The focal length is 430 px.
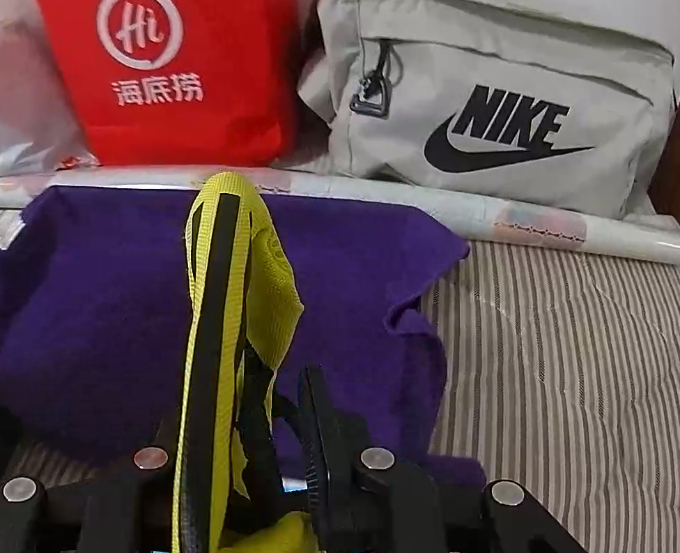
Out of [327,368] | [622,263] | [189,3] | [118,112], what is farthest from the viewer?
[118,112]

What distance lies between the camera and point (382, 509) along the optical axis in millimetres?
71

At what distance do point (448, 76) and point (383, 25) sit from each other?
65 mm

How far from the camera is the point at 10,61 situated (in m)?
0.306

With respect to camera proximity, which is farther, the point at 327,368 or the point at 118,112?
the point at 118,112

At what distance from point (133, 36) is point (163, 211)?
6.45 inches

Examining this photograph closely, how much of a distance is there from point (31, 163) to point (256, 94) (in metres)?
0.267

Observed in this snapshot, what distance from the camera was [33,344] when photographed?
25.7 cm

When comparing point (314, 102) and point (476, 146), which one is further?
point (314, 102)

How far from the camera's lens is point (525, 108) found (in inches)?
11.51

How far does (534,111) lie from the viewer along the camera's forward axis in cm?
29.2

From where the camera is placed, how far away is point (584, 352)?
27.3 cm

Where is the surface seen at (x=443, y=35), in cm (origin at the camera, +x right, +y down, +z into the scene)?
(8.6, -18.1, 28.6)

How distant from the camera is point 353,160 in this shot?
1.161ft

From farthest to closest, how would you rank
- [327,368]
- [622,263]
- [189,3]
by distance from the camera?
[622,263] > [189,3] > [327,368]

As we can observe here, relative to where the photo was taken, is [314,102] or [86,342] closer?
[86,342]

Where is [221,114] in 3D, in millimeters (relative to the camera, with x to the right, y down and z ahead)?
(-104, -147, 358)

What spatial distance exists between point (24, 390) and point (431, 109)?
0.362 metres

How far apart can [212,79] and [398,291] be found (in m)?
0.238

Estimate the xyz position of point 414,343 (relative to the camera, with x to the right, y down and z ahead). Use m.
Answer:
(0.042, 0.037, 0.238)

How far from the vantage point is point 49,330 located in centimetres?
26.8

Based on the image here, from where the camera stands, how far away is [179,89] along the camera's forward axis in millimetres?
341

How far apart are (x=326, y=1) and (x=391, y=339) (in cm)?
27.0
